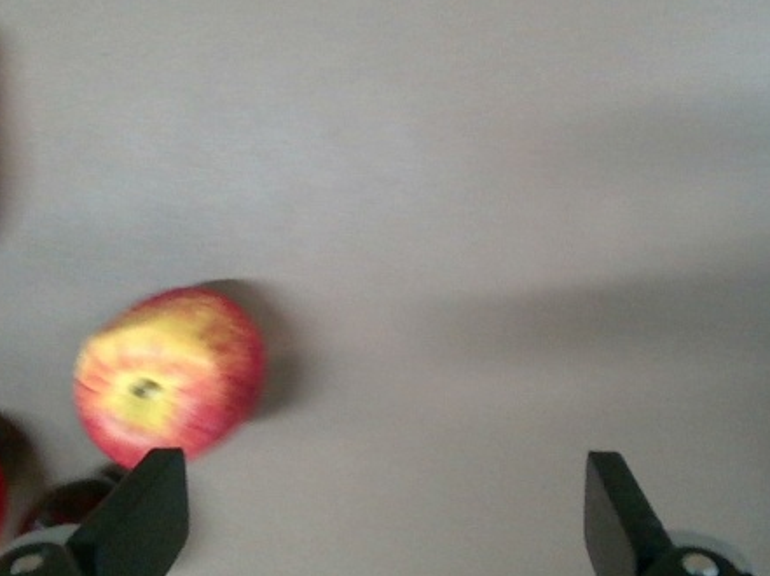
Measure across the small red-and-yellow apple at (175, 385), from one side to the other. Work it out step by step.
Real size ≈ 6.4 cm
Edges: (124, 312), (216, 442)
Size in the image = √((216 − 124)² + (442 − 312)²) = 159 px
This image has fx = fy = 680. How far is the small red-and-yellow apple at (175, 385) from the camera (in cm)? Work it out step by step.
Distance = focal length × real size ÷ size in the image = 680 × 6.4 ÷ 159 = 27.4 cm
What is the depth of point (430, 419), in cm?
31.6
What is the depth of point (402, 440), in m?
0.32
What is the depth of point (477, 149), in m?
0.30
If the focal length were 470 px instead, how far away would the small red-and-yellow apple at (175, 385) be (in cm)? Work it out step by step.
Distance = focal length × real size ÷ size in the image = 470 × 6.4 ÷ 159 = 18.9 cm
